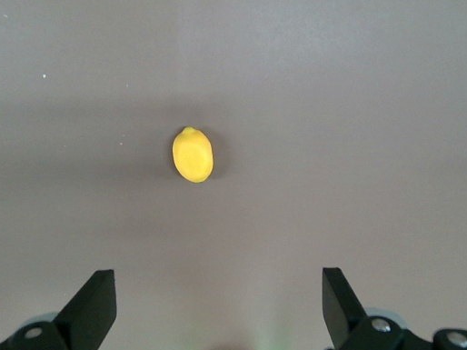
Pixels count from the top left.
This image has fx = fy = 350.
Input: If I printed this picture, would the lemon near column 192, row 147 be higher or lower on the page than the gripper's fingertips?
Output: In the picture, the lemon near column 192, row 147 appears higher than the gripper's fingertips.
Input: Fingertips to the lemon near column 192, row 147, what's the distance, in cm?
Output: About 38.9 cm from the lemon near column 192, row 147.
